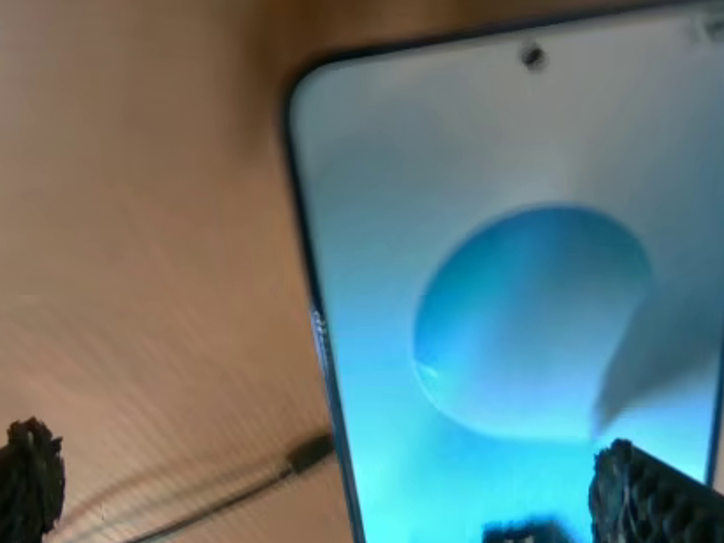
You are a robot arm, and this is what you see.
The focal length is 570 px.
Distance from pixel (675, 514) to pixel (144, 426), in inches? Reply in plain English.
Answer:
Measured in 3D, the distance from pixel (144, 426) to pixel (675, 514) is 7.4 inches.
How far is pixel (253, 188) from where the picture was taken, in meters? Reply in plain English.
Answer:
Pixel (253, 188) is at a depth of 0.166 meters.
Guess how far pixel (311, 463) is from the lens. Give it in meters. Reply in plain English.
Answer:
From where the picture was taken, pixel (311, 463) is about 0.268 meters away.
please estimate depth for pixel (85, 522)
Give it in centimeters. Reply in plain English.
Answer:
The range from the camera to pixel (85, 522) is 23.9 centimeters.
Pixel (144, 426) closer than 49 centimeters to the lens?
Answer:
Yes
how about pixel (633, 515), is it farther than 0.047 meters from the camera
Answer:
Yes
